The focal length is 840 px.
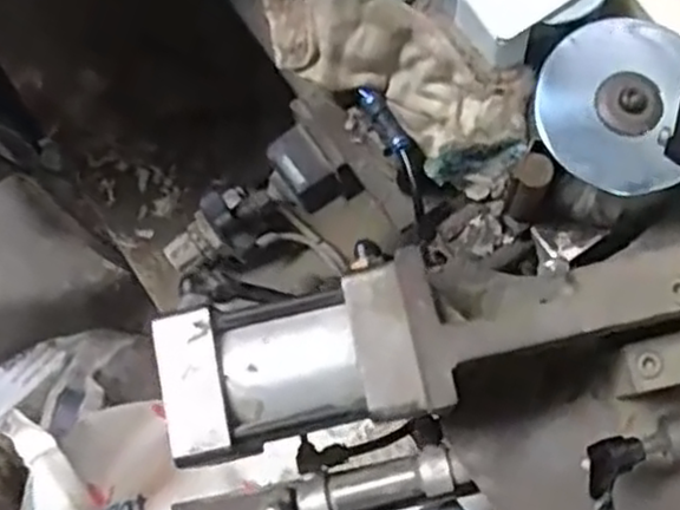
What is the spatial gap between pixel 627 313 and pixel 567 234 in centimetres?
12.4

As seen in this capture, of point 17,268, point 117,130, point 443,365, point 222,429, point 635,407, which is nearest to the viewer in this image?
point 443,365

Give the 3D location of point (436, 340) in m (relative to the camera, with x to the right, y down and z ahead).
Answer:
(0.043, 0.038, 0.373)

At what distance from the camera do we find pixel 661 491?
0.436 metres

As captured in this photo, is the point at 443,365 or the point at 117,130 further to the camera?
the point at 117,130

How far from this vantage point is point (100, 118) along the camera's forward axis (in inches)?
34.49

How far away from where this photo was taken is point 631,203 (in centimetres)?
48.3

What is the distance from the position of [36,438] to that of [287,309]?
382 millimetres

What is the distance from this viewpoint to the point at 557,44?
17.27 inches

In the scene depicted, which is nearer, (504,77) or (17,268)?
(504,77)

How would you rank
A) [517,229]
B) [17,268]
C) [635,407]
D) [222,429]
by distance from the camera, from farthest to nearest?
[17,268], [517,229], [635,407], [222,429]

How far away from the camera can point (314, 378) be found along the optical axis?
1.365 ft

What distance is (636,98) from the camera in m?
0.415

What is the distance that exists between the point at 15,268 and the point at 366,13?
1084mm

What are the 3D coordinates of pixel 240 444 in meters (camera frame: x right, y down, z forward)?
(-0.046, 0.089, 0.404)

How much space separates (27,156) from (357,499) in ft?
2.866

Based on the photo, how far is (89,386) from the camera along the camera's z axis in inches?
45.85

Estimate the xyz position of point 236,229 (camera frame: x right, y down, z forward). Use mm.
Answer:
(-75, -19, 635)

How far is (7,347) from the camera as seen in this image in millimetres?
1431

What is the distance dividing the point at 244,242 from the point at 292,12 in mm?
188

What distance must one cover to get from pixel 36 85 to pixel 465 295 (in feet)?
1.960

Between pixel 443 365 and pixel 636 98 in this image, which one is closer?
pixel 443 365

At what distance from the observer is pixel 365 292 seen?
16.07 inches
